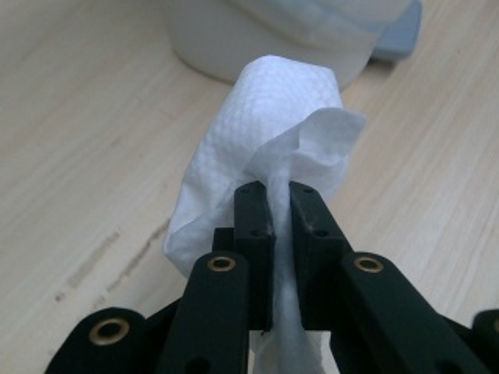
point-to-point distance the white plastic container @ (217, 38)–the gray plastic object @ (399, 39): 149 mm
